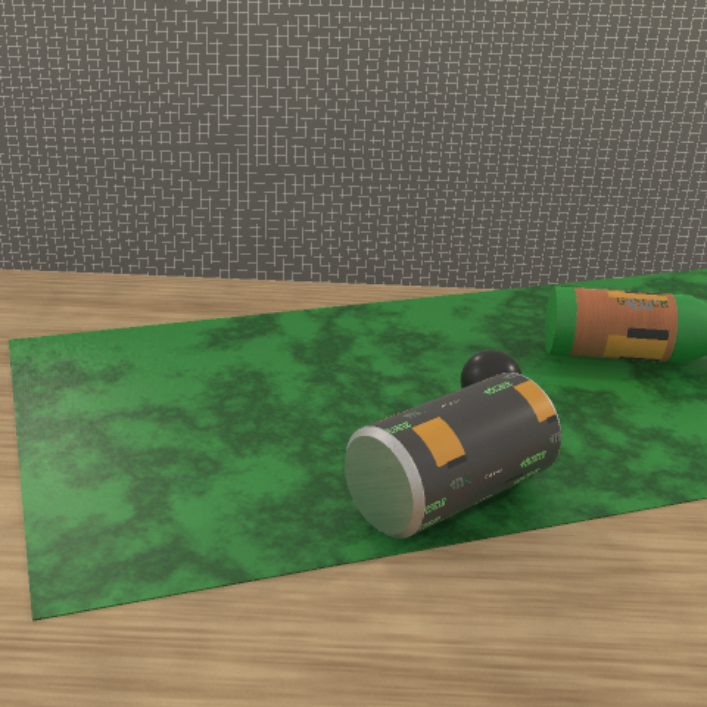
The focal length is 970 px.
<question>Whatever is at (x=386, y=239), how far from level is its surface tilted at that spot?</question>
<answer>90 degrees</answer>
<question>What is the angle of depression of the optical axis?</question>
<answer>27 degrees</answer>
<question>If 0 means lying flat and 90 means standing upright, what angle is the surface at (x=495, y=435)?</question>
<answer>48 degrees</answer>
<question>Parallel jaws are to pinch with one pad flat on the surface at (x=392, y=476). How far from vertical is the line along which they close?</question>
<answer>90 degrees</answer>
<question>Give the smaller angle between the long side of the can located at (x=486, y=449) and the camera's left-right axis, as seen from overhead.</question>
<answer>40 degrees</answer>
